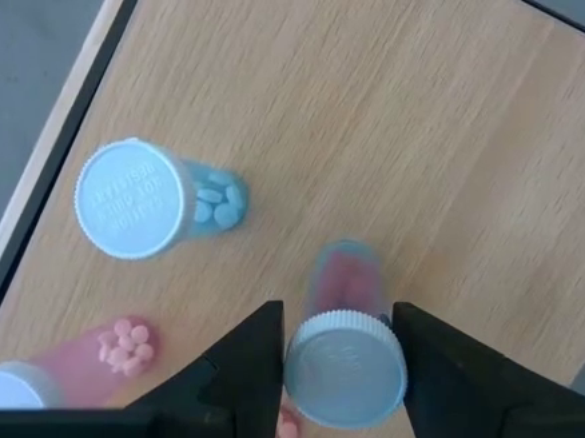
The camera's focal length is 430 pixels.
Which way, left or right in the camera view, would the white cap seen at (345, 362) need to slide to close the horizontal gap with the pink bottle seen at (75, 374)? Answer in JSON. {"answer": "left"}
Could the gripper sweep through the whole left half of the photo and hit the pink bottle seen at (75, 374)? Answer in JSON. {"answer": "yes"}
